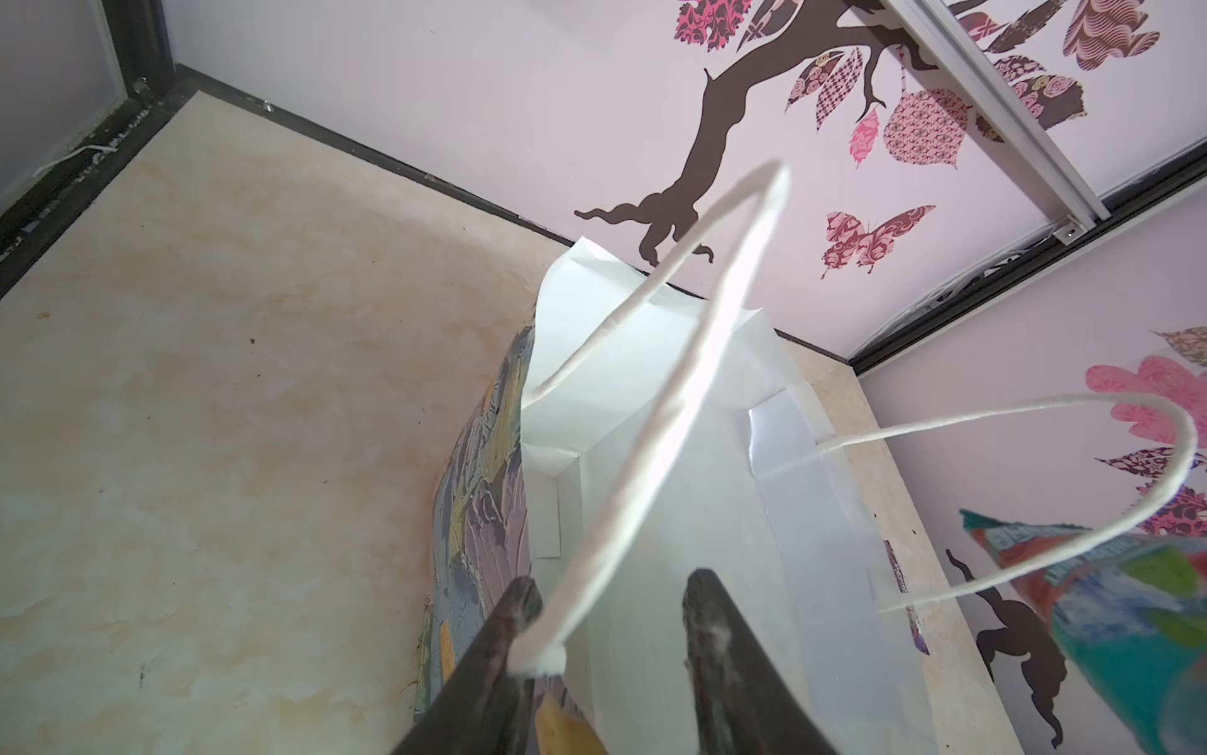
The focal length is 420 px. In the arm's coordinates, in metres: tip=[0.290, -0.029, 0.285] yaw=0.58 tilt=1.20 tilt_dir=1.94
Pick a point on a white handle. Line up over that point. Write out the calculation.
White handle: at (538, 648)
Going straight down, the gripper lands at: (406, 688)
Gap right in the picture ≈ -0.018 m, ignoring height (the point only appears right of the landing spot because of the viewpoint)
Gap up in the picture ≈ -0.010 m, ignoring height (the point only appears above the landing spot because of the viewpoint)
Picture right, in the arm's axes = (cos(yaw), sin(yaw)) = (cos(0.58), sin(0.58)) = (0.836, 0.548)
Picture up, in the arm's axes = (-sin(yaw), cos(yaw)) = (-0.548, 0.836)
Move = gap right · picture right + gap up · picture up = -0.018 · (0.836, 0.548) + (-0.010) · (-0.548, 0.836) = (-0.010, -0.018) m
Goal = tip + move = (0.290, -0.029) + (-0.010, -0.018) = (0.280, -0.047) m
Distance to move = √((-0.010)² + (-0.018)²) = 0.021 m
Lined up to begin with (within 0.02 m)? 0.021 ≥ 0.02, so no
